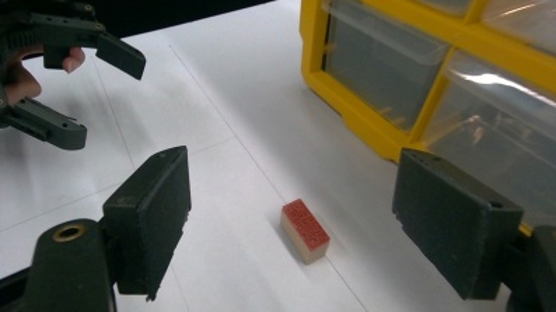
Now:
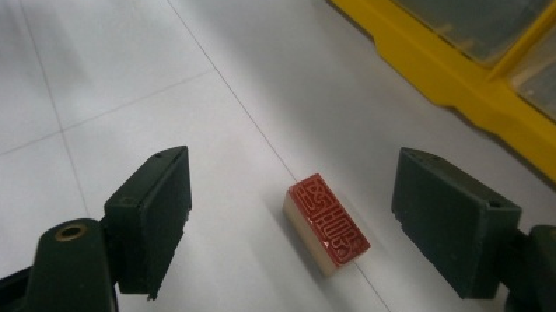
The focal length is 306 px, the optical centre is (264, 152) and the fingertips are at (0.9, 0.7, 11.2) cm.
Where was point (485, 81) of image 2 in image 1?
[407, 143]
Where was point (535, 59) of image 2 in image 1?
[433, 131]
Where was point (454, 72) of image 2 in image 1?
[389, 137]
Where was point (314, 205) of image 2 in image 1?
[297, 216]
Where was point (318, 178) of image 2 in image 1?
[300, 201]
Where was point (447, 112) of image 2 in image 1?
[391, 163]
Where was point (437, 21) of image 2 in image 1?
[380, 106]
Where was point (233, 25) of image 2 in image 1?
[248, 108]
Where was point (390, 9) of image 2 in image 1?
[350, 98]
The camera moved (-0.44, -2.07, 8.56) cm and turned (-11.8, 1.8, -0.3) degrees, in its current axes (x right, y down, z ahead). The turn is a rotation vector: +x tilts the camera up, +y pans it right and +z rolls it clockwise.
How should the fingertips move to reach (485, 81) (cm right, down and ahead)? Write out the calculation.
Match in image 1: (407, 143)
Lens distortion: small
With the camera's turn undone = (407, 143) rotated by (11.8, -1.8, 0.3) degrees = (399, 80)
Shift in x = 399 - 485 = -86 px
Pixels from centre = 399 - 264 = 135 px
Depth = (focal length * move right - pixels from centre * move ahead) / shift = (306 * (-0.44) - 135 * 8.56) / (-86) = (-134.64 - 1155.6) / (-86) = -1290.24 / (-86) = 15.0 cm
Right of the camera: about 11.0 cm
Down from the camera: about -3.5 cm
Offset = (right, down, depth) - fingertips = (11.0, -3.5, 15.0) - (0.9, 0.7, 11.2) = (10.1, -4.2, 3.8) cm
If I closed now, would that point be between the fingertips? no
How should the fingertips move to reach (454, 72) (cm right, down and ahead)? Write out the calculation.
Match in image 1: (389, 137)
Lens distortion: small
With the camera's turn undone = (389, 137) rotated by (11.8, -1.8, 0.3) degrees = (382, 74)
Shift in x = 382 - 454 = -72 px
Pixels from centre = 382 - 264 = 118 px
Depth = (focal length * move right - pixels from centre * move ahead) / shift = (306 * (-0.44) - 118 * 8.56) / (-72) = (-134.64 - 1010.08) / (-72) = -1144.72 / (-72) = 15.9 cm
Right of the camera = (x - centre x) * depth / focal length = (454 - 264) * 15.9 / 306 = 9.9 cm
Down from the camera = (y - centre y) * depth / focal length = (72 - 152) * 15.9 / 306 = -4.2 cm
Offset = (right, down, depth) - fingertips = (9.9, -4.2, 15.9) - (0.9, 0.7, 11.2) = (9.0, -4.9, 4.7) cm
If I closed now, would that point be between the fingertips? no
